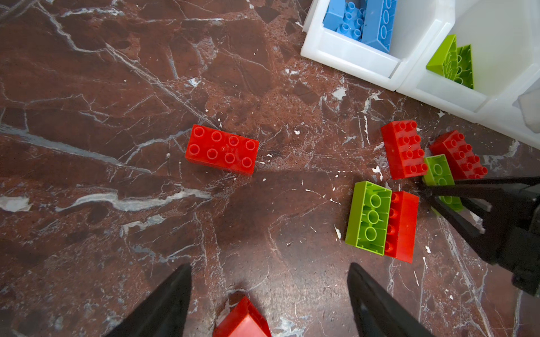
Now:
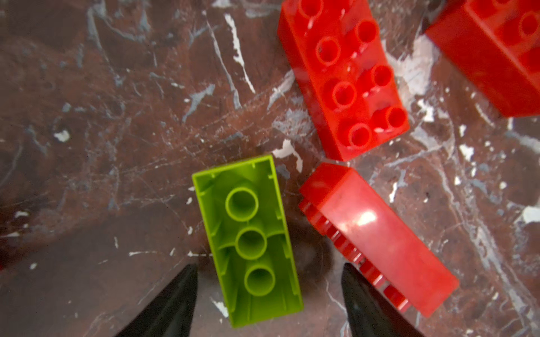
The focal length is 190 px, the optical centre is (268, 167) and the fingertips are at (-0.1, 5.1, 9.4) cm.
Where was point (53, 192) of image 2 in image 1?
[285, 151]
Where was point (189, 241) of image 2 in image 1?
[332, 193]
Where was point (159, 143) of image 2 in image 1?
[331, 149]
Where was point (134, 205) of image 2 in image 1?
[315, 169]
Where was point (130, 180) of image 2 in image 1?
[316, 158]
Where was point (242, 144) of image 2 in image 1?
[361, 161]
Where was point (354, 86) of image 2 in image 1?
[407, 156]
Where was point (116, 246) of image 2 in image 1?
[301, 184]
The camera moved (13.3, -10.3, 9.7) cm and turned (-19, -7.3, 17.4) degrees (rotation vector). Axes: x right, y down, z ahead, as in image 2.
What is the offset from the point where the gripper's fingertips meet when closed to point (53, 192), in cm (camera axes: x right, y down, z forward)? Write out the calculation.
Match in image 1: (285, 151)
Lens distortion: small
Without the rotation = (285, 151) rotated by (19, 7.3, -17.4) degrees = (296, 74)
Parallax in x = 296 - 53 = 243 px
Pixels from centre = 296 - 268 = 28 px
Depth = (focal length · move right - pixels from centre · move ahead) / parallax = (190 · 13.3 - 28 · 9.7) / 243 = (2527 - 271.6) / 243 = 2255.4 / 243 = 9.3 cm
Right of the camera = (x - centre x) · depth / focal length = (53 - 268) · 9.3 / 190 = -10.5 cm
Down from the camera = (y - centre y) · depth / focal length = (192 - 167) · 9.3 / 190 = 1.2 cm
From the fingertips = (right, down, depth) - fingertips = (-10.5, 1.2, 9.3) - (-0.1, 5.1, 9.4) = (-10.4, -3.9, -0.1) cm
Is that point where the fingertips would close? no
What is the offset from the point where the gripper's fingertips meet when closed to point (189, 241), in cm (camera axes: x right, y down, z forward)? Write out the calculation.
Match in image 1: (332, 193)
Lens distortion: small
Without the rotation = (332, 193) rotated by (19, 7.3, -17.4) degrees = (358, 104)
Parallax in x = 358 - 189 = 169 px
Pixels from centre = 358 - 268 = 90 px
Depth = (focal length · move right - pixels from centre · move ahead) / parallax = (190 · 13.3 - 90 · 9.7) / 169 = (2527 - 873) / 169 = 1654 / 169 = 9.8 cm
Right of the camera ≈ -4.1 cm
Down from the camera ≈ 3.6 cm
From the fingertips = (right, down, depth) - fingertips = (-4.1, 3.6, 9.8) - (-0.1, 5.1, 9.4) = (-4.0, -1.5, 0.4) cm
Is that point where the fingertips would close? maybe
